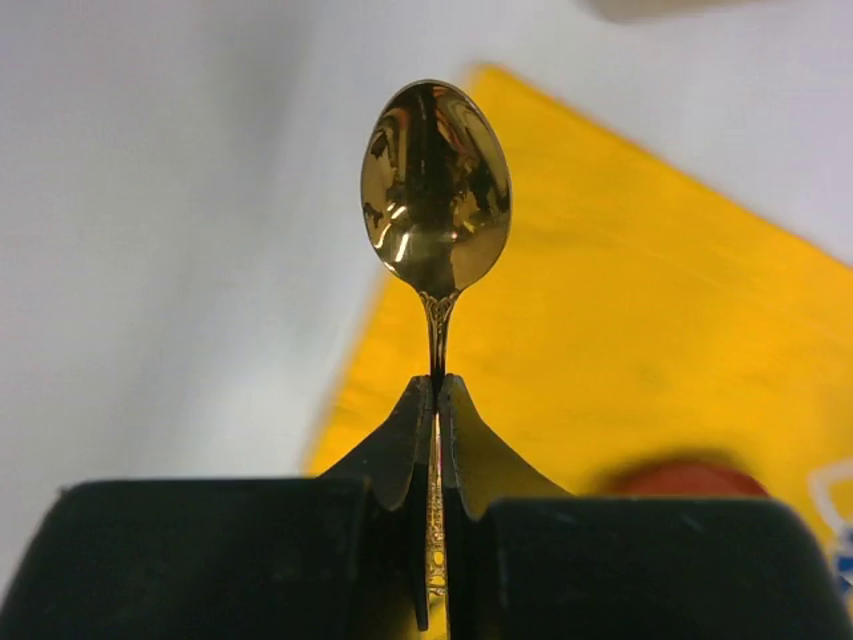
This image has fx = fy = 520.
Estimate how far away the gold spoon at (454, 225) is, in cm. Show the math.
True span ≈ 3.4 cm
Edges: (380, 257), (509, 203)
Apparent span = √((509 - 380)² + (257 - 203)²) = 140 px
Distance from the camera = focal length × true span / apparent span = 520 × 3.4 / 140 = 12.6 cm
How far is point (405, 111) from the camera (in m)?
0.115
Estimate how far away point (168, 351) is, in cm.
23.7
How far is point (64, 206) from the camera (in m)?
0.210
